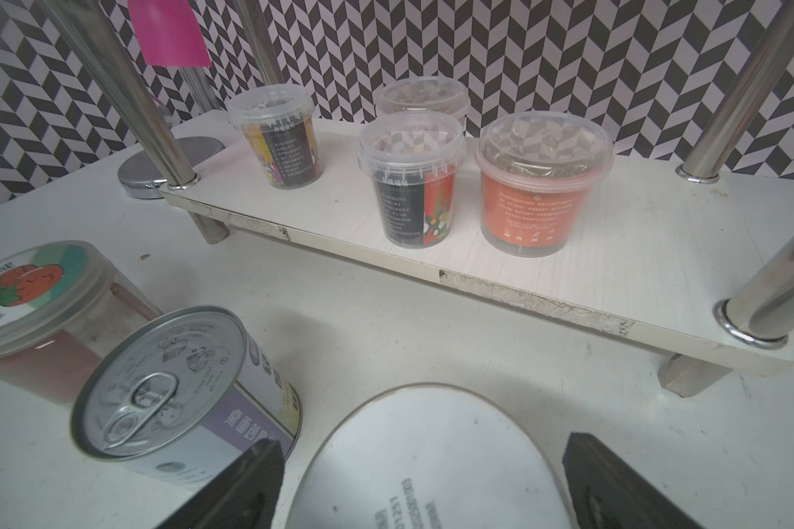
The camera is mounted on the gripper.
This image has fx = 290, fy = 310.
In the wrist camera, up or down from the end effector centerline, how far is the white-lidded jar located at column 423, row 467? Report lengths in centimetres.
Target offset 0.4 centimetres down.

